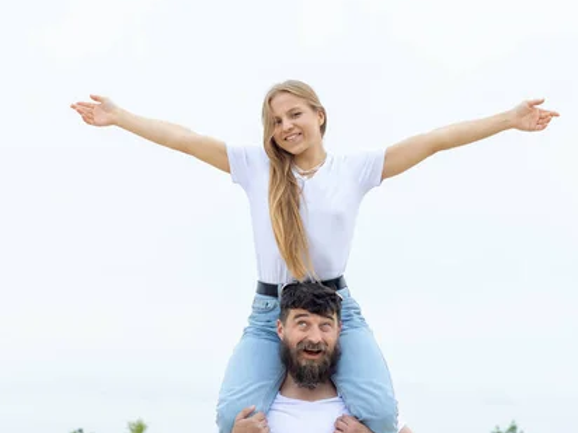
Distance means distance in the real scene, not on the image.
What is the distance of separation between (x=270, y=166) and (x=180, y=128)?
764mm

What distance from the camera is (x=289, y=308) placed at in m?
8.98

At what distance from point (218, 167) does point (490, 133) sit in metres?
2.03

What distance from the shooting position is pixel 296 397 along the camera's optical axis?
9.36 metres

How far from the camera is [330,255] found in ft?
30.3

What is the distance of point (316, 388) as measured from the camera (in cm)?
932

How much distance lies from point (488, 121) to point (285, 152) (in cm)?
148

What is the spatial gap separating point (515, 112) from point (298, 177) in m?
1.63

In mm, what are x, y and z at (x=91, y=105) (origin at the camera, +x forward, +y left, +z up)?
(9900, 1509, 848)

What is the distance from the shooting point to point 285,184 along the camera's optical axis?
30.2 ft

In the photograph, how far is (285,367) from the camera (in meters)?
9.31

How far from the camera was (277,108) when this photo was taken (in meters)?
9.18

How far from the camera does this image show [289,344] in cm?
908

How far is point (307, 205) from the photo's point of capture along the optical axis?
30.2 ft

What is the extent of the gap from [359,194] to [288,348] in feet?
4.08

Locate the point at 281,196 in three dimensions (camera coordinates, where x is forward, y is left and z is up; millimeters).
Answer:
(9125, 54, 139)

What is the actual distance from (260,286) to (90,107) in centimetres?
196

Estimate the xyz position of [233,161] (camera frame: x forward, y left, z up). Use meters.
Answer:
(9.55, 0.41, 0.40)
